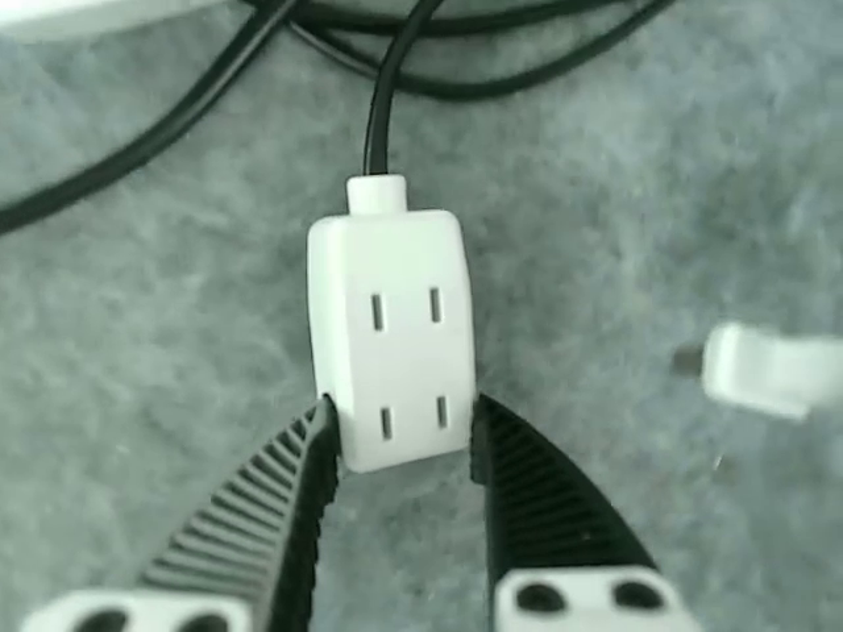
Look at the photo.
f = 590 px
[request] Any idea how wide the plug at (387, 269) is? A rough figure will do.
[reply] Approx. 3cm
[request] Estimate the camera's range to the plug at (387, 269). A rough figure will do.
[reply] Approx. 11cm
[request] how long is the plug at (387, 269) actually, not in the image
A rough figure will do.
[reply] Approx. 5cm
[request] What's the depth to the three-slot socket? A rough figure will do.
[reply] Approx. 11cm
